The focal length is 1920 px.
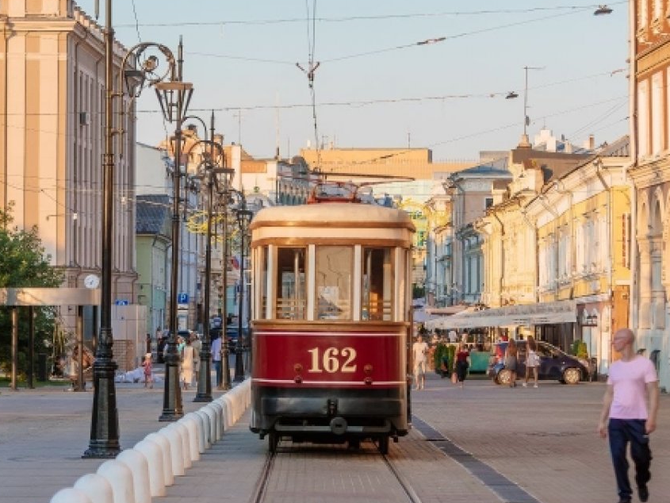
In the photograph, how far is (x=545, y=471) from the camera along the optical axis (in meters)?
23.4

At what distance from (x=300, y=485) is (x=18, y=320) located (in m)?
43.2

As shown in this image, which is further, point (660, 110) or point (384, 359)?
point (660, 110)

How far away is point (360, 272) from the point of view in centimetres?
2461

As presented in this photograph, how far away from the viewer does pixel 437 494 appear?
1989cm

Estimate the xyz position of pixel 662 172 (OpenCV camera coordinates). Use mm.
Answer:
(8522, -2053, 50117)

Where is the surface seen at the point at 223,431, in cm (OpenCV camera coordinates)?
(-183, 294, 3144)

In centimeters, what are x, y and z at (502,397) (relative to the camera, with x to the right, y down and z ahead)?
(465, 404, 5346)

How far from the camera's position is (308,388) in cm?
2435

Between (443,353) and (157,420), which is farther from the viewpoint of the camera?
(443,353)

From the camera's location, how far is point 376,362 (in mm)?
24352

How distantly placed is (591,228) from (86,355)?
70.6 feet

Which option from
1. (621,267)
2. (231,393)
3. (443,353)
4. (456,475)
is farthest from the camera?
(443,353)

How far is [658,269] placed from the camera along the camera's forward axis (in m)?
52.5

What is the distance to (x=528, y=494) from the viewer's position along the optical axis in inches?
785

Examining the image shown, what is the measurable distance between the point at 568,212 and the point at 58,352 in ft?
71.9

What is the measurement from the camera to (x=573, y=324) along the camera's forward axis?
72958mm

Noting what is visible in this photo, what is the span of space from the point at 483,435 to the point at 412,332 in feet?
21.9

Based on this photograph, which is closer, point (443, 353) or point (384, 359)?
point (384, 359)

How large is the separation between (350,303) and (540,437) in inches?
322

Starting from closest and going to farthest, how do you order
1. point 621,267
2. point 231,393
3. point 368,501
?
point 368,501
point 231,393
point 621,267

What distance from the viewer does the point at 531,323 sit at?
69.3m

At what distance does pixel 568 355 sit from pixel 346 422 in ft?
142
